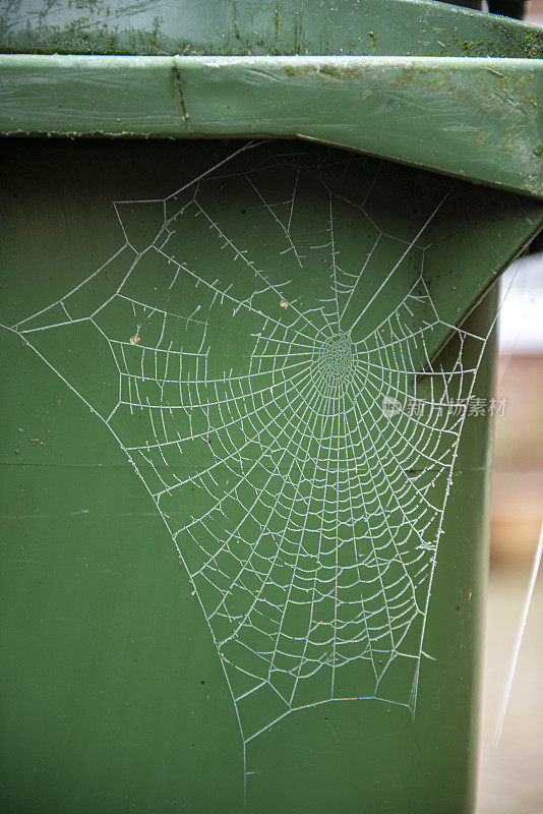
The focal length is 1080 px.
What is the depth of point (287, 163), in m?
0.555
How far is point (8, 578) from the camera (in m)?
0.577
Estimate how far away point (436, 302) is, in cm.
56.8
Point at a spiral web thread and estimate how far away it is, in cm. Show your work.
Location: (282, 440)
Endpoints: (205, 175), (358, 694)
Size in pixels = sqrt((358 - 205)^2 + (694 - 175)^2) = 541 px
Actual size ≈ 29.0 cm
Distance from the camera = focal length * actual size / size in pixels = 1080 * 29.0 / 541 = 57.9 cm
